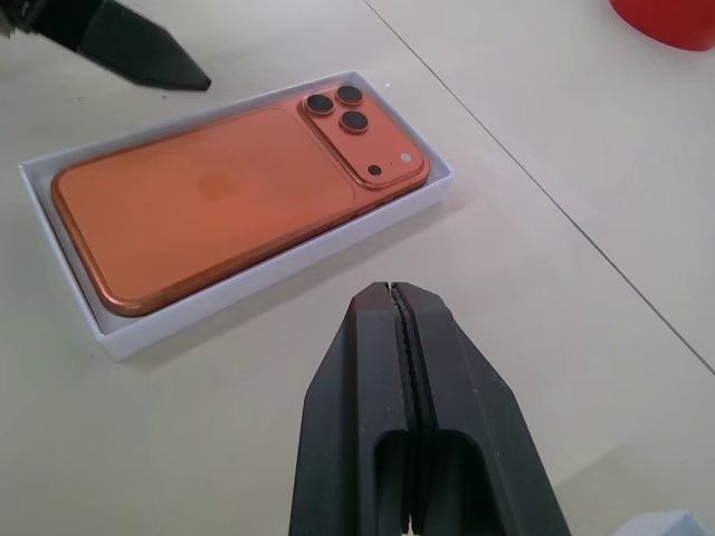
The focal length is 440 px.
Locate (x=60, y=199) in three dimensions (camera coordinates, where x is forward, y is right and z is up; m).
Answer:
(0.177, -0.118, 0.028)

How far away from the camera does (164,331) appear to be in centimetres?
17.6

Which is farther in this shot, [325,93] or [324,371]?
[325,93]

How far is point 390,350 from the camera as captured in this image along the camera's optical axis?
70 millimetres

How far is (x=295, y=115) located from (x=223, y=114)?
3.7 centimetres

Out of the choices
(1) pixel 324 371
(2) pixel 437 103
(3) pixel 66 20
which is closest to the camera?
(1) pixel 324 371

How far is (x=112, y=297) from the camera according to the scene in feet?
0.52

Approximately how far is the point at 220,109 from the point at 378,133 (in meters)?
0.08

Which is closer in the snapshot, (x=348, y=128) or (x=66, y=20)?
(x=66, y=20)

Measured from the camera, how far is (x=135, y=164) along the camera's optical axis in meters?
0.19

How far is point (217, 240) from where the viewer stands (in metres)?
0.18

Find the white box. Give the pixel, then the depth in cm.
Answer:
(247, 275), 18.2 cm

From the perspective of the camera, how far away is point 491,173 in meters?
0.27

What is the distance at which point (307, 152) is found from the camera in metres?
0.22

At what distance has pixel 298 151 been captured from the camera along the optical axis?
0.22 metres

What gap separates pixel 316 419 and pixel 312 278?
143 millimetres

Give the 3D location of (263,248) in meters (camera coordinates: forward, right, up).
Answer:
(0.184, -0.037, 0.008)
